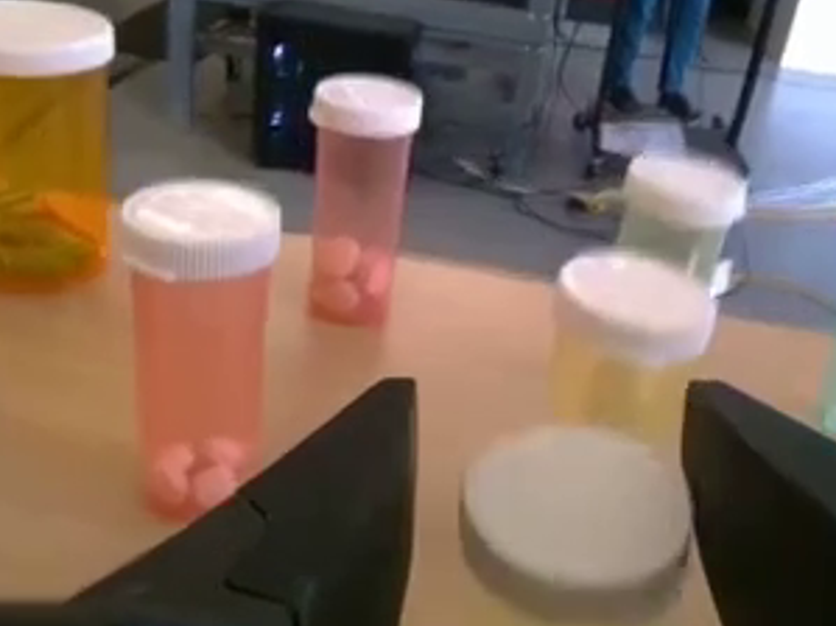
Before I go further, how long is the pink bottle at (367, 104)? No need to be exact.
about 0.07 m
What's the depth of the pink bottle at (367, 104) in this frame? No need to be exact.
about 0.22 m
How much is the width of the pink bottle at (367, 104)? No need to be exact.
about 0.02 m
